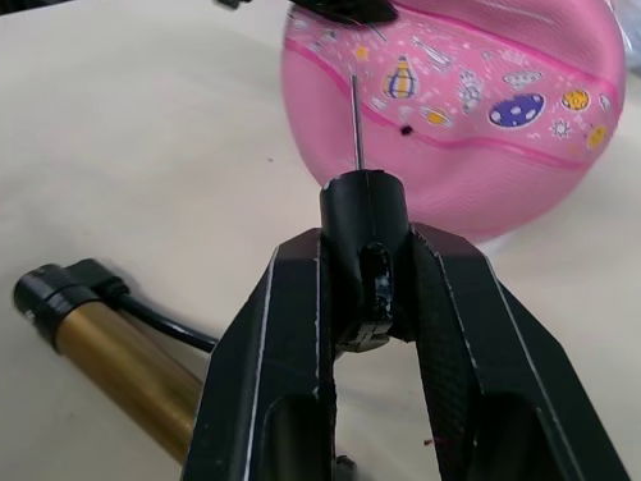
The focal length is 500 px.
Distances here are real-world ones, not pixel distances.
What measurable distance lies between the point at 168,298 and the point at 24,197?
143 mm

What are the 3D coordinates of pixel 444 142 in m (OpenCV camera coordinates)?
(0.056, -0.045, 0.227)

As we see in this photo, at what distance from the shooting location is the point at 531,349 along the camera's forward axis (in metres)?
0.065

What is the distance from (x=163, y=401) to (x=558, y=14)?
0.226 metres

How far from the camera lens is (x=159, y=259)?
275mm

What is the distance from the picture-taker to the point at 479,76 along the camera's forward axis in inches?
8.82

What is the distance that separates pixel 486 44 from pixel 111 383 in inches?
8.55

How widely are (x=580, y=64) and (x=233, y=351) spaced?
202 mm

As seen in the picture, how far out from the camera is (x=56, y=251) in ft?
0.912

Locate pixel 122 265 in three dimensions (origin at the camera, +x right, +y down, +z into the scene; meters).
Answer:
(-0.108, 0.013, 0.271)

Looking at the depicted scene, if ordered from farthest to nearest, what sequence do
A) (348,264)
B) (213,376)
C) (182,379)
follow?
(182,379), (348,264), (213,376)

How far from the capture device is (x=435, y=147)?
22.9 centimetres

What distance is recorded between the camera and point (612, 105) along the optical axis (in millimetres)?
200

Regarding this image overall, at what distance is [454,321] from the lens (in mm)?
67

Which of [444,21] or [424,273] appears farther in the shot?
[444,21]

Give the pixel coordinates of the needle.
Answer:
(356, 127)

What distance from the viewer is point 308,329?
6.6 cm

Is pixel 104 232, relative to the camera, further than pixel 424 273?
Yes
